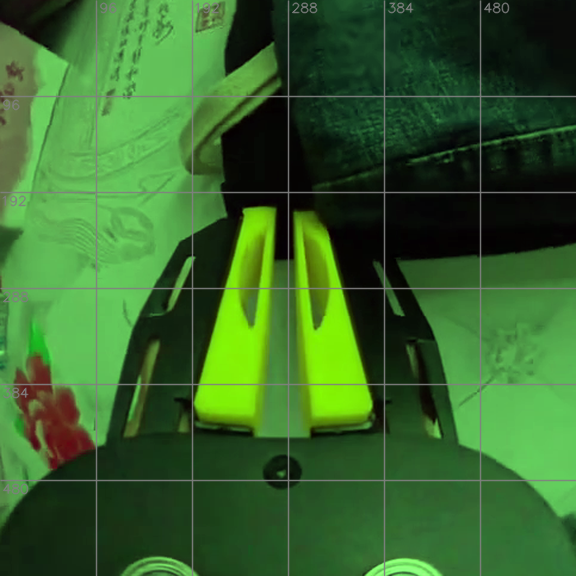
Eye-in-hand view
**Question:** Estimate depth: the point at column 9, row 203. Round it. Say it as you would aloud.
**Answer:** twenty-four centimetres

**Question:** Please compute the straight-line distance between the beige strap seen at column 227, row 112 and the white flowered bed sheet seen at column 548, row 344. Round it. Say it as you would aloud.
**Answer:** nineteen centimetres

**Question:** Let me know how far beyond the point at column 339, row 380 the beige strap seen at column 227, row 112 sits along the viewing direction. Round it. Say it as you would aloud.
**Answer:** six centimetres

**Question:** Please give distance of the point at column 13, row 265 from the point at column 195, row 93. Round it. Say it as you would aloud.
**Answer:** twenty-six centimetres

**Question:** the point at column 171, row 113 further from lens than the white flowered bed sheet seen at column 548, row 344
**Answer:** yes

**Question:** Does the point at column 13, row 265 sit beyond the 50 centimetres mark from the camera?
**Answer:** no

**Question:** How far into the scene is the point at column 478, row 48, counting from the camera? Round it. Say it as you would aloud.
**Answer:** eight centimetres

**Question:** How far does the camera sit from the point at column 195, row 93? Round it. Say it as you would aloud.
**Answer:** nineteen centimetres

